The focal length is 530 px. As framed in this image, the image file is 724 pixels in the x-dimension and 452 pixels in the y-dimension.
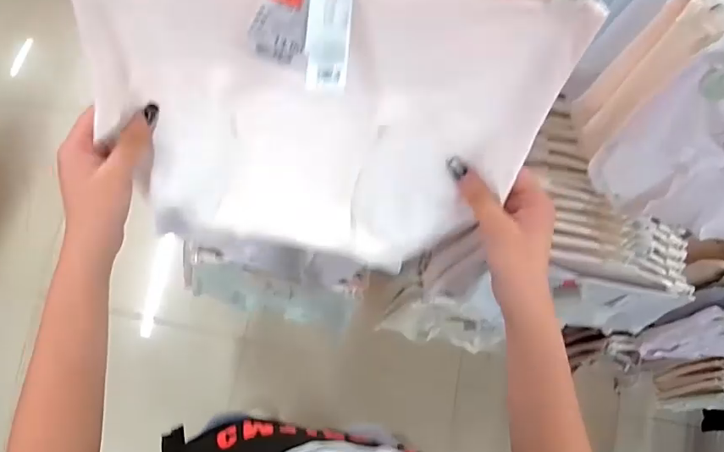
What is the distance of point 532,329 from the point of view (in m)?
0.365

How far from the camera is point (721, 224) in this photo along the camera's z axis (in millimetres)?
486

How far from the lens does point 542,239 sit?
365 mm

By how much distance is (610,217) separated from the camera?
0.582 m

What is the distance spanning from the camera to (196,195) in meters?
0.371

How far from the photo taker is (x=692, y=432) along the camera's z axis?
4.947 feet

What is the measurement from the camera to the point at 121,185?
0.334 m

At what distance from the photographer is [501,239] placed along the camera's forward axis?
1.214 feet
